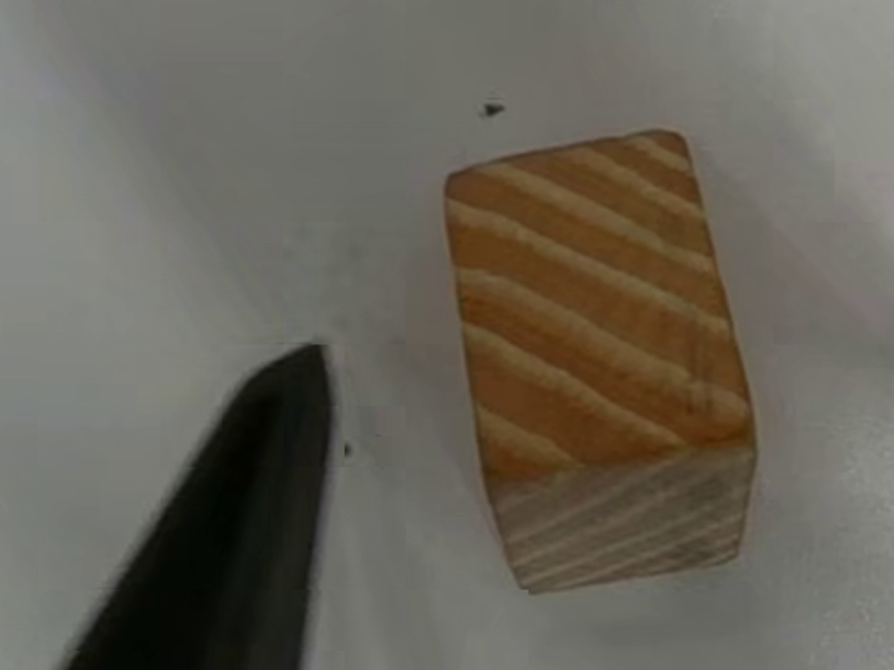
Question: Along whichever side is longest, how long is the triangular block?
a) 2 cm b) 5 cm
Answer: b

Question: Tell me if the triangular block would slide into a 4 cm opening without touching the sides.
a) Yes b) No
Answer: a

